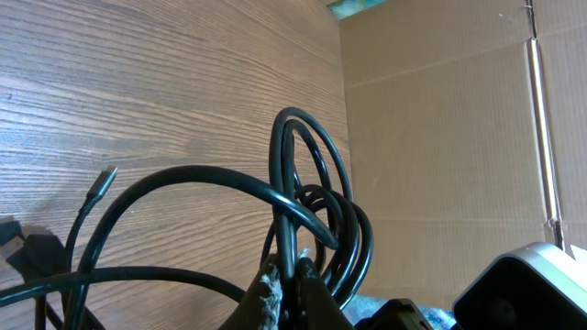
Estimate the true distance between point 537,135 and the plug at pixel 105,179. [centimetres] A rough figure will do. Spell it out.
Answer:
seventy-seven centimetres
Give the depth of the plug at pixel 105,179 relative to the camera. [centimetres] A rough figure will do. Spell it out.
Answer:
thirty-four centimetres
Point 42,93 to point 26,110, how far, in centimetres? A rough figure will do. Spell it out.
Answer:
two centimetres
